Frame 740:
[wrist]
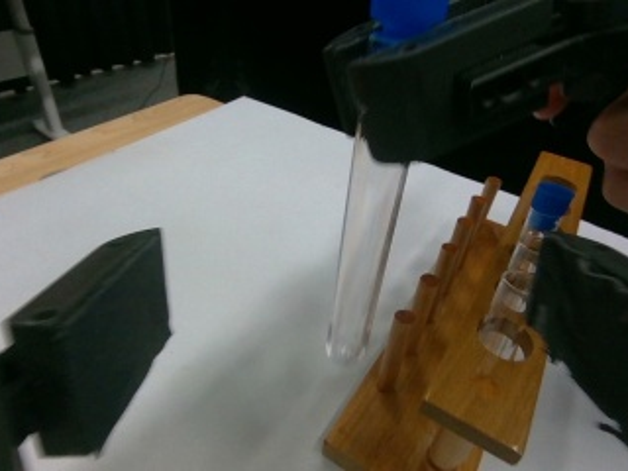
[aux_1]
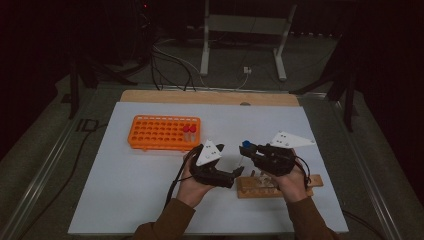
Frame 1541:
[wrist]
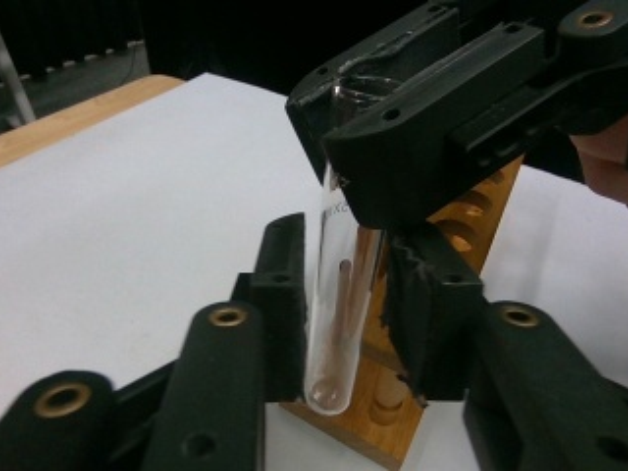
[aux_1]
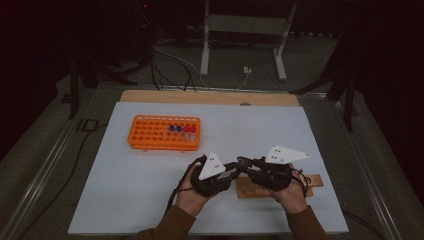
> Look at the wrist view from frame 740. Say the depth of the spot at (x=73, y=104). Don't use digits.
one thousand eight hundred sixty-seven millimetres
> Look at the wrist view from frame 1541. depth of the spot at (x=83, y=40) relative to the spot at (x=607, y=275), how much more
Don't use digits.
one thousand seven hundred seventy millimetres
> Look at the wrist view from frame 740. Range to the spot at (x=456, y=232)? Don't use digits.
two hundred fifty-nine millimetres
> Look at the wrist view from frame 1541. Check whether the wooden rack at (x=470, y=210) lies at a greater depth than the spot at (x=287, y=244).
yes
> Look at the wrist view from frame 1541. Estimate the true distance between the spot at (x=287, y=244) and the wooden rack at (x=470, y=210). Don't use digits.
one hundred fifty-four millimetres
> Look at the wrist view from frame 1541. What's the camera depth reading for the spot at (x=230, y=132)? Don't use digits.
four hundred thirty-nine millimetres
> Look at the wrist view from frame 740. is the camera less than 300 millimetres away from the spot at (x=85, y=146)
no
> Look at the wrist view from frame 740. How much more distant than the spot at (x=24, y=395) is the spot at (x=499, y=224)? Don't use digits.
two hundred ninety-seven millimetres
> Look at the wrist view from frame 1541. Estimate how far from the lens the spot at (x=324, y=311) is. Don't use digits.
ninety-seven millimetres
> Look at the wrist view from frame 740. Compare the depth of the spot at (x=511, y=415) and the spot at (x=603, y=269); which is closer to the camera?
the spot at (x=603, y=269)
